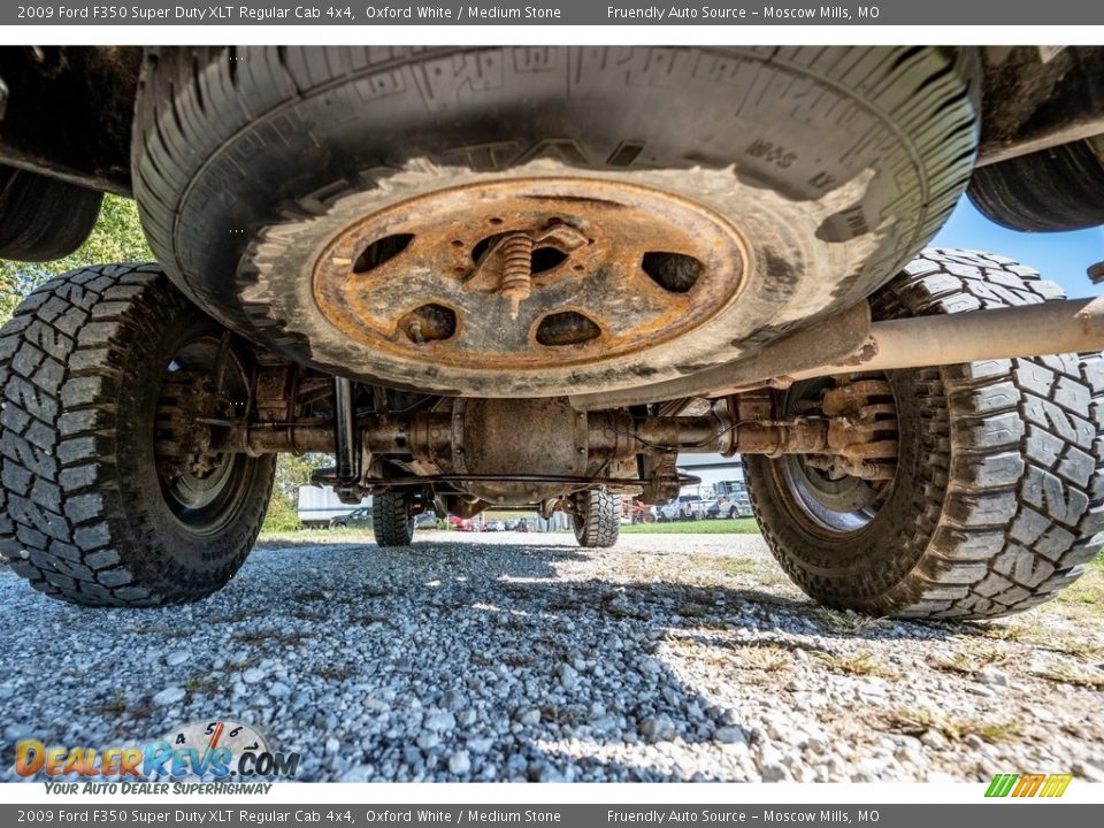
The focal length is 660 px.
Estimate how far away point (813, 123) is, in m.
0.576
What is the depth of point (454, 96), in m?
0.552
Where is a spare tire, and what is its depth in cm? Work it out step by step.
Position in the image: (569, 150)
Edges: (144, 213), (966, 178)
Apparent size = sqrt((966 - 144)^2 + (213 - 178)^2) = 823 px
Physical size: about 78.0 cm
Distance = focal length * physical size / apparent size = 660 * 78.0 / 823 = 62.6 cm
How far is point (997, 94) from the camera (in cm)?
71.0
